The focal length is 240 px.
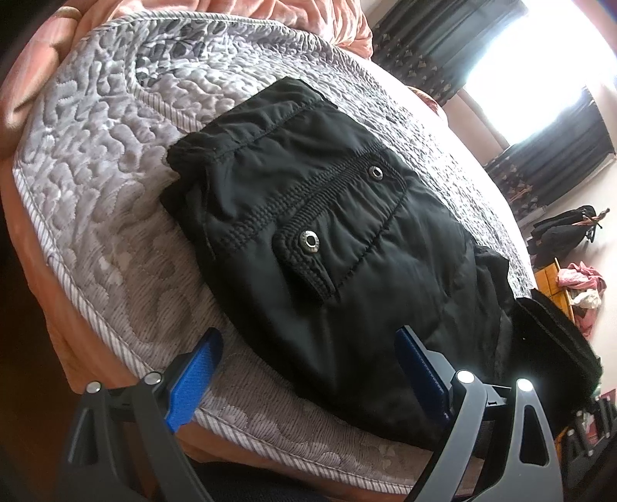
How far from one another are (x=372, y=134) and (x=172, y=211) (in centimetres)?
16.2

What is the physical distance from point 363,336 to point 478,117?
3484 mm

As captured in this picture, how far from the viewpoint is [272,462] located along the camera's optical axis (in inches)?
3.86

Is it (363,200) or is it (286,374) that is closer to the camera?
(286,374)

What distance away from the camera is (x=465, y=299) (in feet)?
0.57

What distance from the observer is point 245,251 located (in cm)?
10.0

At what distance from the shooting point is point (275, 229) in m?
0.12

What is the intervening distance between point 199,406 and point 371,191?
16.5 centimetres

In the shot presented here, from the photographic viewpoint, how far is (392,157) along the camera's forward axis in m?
0.17

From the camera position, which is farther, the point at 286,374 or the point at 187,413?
the point at 286,374

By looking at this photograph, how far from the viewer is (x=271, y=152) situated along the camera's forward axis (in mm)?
126

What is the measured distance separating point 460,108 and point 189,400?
347.6 cm

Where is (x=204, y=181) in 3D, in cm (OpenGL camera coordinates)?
(-4.8, 3.8, -9.8)

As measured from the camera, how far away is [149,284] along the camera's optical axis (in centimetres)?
10.6

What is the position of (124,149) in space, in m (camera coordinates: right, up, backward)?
(-0.142, 0.088, -0.126)

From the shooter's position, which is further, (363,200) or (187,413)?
(363,200)

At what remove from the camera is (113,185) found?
0.366 ft
